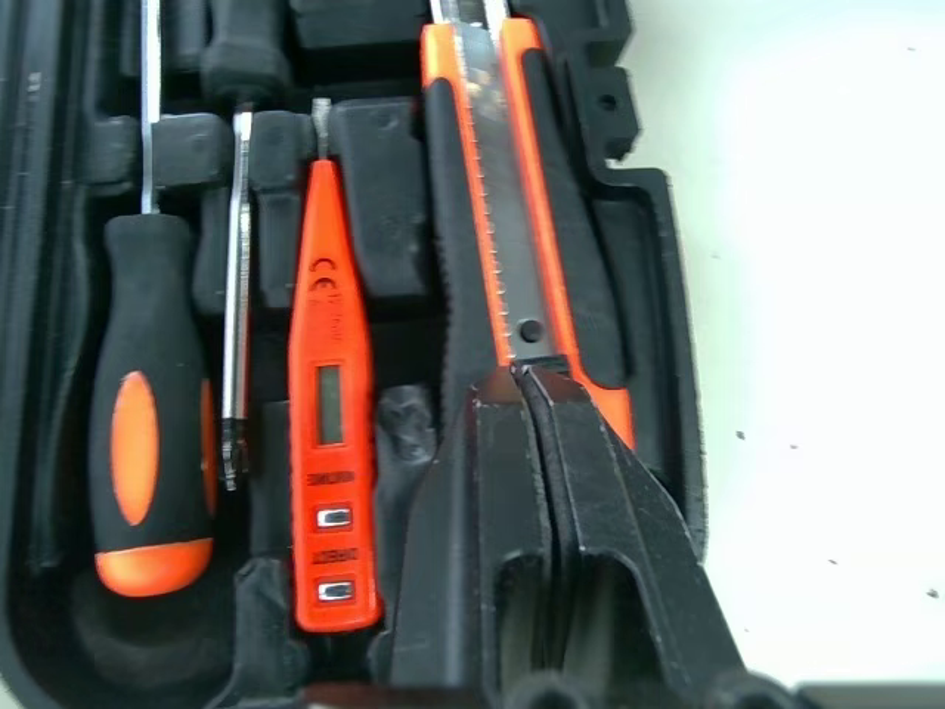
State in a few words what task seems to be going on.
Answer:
Picking a tool from, or placing one in, a case
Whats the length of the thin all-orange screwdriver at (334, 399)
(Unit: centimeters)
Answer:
I make the thin all-orange screwdriver at (334, 399) about 12.3cm.
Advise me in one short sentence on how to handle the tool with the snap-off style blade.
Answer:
Hold it by the handle and keep clear of the blade's edge.
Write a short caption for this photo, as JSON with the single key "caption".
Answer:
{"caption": "A dark gripper over a black tool case of orange and black hand tools"}
